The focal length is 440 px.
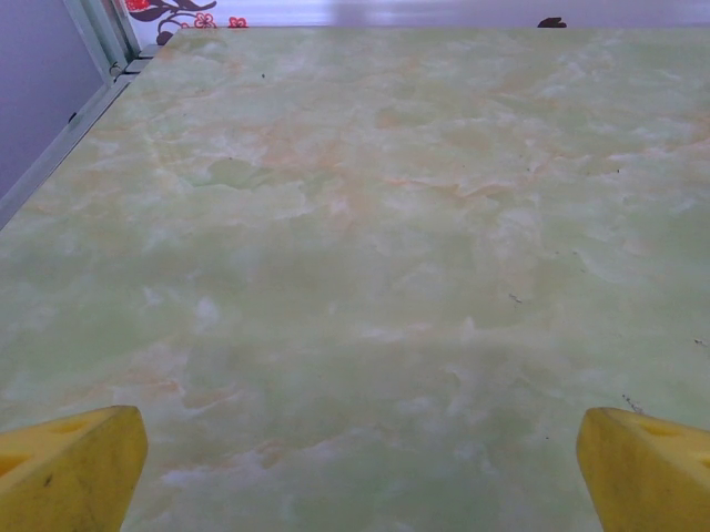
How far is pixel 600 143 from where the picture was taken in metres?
0.264

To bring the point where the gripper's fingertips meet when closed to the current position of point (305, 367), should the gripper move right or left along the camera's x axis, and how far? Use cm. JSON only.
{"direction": "left", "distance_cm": 2.1}

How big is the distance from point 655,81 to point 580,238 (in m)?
0.182

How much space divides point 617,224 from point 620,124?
9.6 cm

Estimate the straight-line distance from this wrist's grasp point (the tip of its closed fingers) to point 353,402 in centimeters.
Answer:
7.4

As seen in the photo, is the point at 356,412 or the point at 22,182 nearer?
the point at 356,412

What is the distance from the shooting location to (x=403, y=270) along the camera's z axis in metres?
0.206

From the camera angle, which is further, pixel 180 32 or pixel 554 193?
pixel 180 32

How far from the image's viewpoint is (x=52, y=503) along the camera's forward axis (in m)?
0.068

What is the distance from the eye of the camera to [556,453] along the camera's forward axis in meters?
0.150

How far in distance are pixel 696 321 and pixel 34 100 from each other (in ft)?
1.503

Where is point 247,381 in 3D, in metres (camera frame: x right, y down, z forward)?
(-0.042, 0.046, 0.173)

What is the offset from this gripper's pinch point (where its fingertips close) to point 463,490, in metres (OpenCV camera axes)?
(0.035, 0.045, 0.049)

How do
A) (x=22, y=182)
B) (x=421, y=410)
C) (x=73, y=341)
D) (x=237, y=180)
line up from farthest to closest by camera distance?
1. (x=22, y=182)
2. (x=237, y=180)
3. (x=73, y=341)
4. (x=421, y=410)

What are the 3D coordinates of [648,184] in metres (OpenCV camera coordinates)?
(0.162, -0.045, 0.238)

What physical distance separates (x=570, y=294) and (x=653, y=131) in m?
0.153

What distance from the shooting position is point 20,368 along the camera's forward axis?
0.591 feet

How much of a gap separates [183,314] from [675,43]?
1.360 feet

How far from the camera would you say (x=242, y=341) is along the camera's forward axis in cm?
18.5

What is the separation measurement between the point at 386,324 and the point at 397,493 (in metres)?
0.067

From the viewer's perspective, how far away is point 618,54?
0.336 metres

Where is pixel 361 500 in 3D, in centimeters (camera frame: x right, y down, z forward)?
(0.2, 7.8, 14.4)

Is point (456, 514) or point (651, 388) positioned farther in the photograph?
point (651, 388)

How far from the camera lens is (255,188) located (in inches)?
9.79

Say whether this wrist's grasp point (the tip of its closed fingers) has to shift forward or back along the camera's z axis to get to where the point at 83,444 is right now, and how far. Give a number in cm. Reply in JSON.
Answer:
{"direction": "back", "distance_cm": 2.0}

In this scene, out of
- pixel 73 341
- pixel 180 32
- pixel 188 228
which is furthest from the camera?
pixel 180 32

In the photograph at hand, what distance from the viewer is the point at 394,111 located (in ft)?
0.971
